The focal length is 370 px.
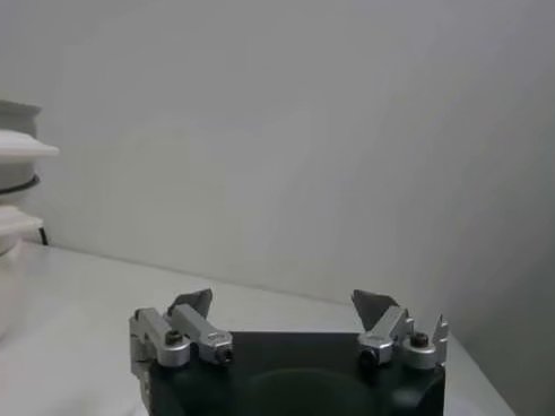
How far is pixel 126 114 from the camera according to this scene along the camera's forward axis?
555 millimetres

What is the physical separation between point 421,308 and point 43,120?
25.60 inches

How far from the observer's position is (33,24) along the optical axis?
56.4 centimetres

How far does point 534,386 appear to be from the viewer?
56.0cm

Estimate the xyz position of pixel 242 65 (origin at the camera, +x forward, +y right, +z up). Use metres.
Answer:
(0.520, -0.050, 0.201)

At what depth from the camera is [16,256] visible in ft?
1.11

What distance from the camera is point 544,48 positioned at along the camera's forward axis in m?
0.47

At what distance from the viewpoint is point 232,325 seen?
45.6 centimetres

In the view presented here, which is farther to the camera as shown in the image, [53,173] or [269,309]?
[53,173]

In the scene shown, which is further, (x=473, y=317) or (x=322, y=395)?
(x=473, y=317)

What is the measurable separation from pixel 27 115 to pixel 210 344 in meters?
0.29

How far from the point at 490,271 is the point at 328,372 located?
483mm

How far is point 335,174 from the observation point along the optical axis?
52.7 centimetres

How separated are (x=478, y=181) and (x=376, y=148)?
0.14 m

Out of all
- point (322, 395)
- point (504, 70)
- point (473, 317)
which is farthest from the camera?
point (473, 317)

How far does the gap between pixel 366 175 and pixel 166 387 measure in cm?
44.1

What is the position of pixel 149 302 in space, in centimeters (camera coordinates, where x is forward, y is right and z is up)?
(46.1, -16.1, -11.9)

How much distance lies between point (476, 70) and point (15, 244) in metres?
0.57

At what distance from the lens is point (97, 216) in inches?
22.60

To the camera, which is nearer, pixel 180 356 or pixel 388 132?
pixel 180 356

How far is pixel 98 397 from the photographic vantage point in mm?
301

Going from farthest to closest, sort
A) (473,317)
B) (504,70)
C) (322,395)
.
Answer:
(473,317)
(504,70)
(322,395)

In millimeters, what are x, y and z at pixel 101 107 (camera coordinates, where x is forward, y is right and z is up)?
(560, -272, 154)
